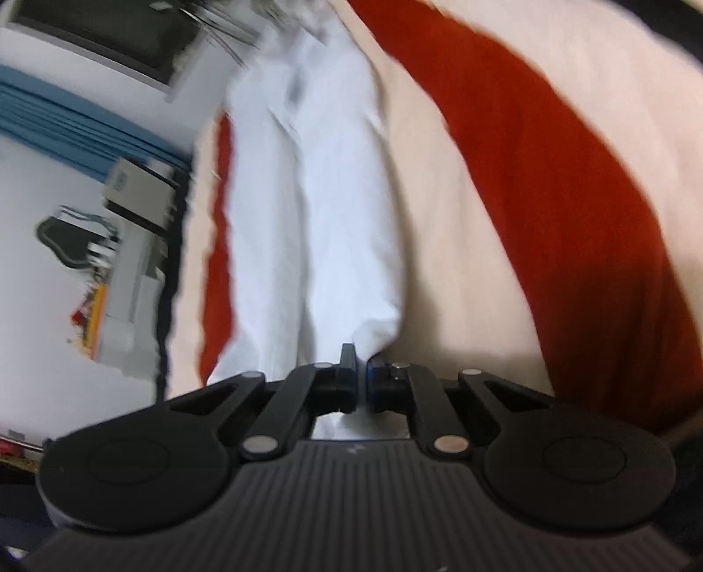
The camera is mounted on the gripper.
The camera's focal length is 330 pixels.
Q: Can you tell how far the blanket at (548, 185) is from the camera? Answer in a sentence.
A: The blanket at (548, 185) sits 6 in from the camera.
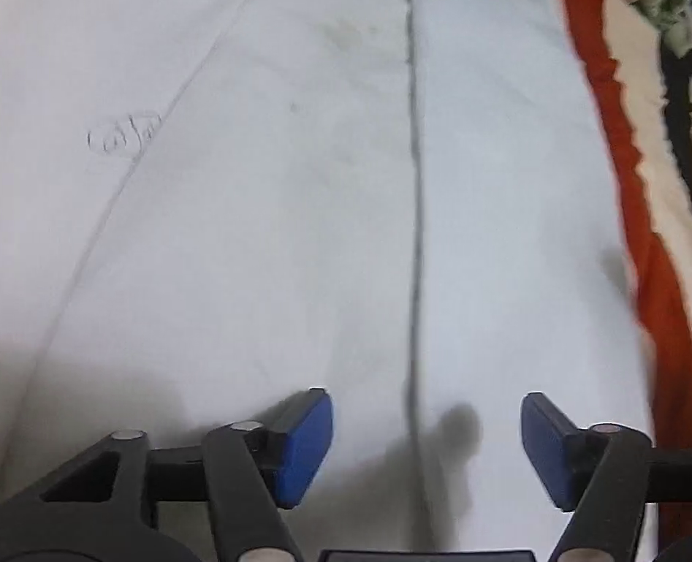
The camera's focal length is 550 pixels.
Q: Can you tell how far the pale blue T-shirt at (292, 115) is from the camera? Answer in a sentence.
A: The pale blue T-shirt at (292, 115) sits 8 in from the camera.
